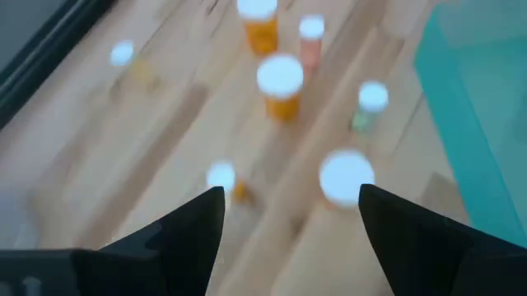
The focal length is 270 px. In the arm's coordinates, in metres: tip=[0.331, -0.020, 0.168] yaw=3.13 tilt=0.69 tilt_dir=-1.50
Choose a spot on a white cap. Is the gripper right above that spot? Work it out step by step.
White cap: pixel (347, 169)
Going straight down, the gripper lands at: (288, 226)
Offset right in the image ≈ 0.051 m
Offset up in the image ≈ 0.042 m
Image right, in the arm's axes = (cos(yaw), sin(yaw)) = (cos(3.13), sin(3.13)) = (-1.000, 0.012)
Image up, in the arm's axes = (-sin(yaw), cos(yaw)) = (-0.012, -1.000)
Move = offset right * image right + offset up * image up = 0.051 * (-1.000, 0.012) + 0.042 * (-0.012, -1.000) = (-0.052, -0.041) m
Target = tip + move = (0.331, -0.020) + (-0.052, -0.041) = (0.279, -0.061) m
Distance to move = sqrt((-0.052)^2 + (-0.041)^2) = 0.066 m
Lined up (within 0.02 m)? 0.066 >= 0.02, so no
